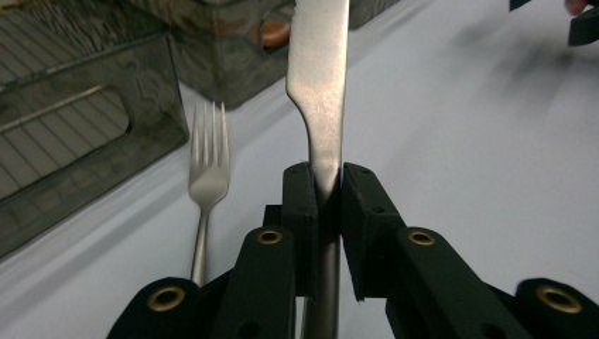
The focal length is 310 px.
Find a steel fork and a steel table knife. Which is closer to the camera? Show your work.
Steel fork: pixel (208, 165), depth ≈ 19.2 cm
Steel table knife: pixel (319, 78), depth ≈ 9.7 cm
Compare the depths: 9.7 < 19.2
Answer: steel table knife
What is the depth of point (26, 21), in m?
0.272
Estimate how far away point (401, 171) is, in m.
0.208
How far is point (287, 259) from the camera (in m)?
0.060
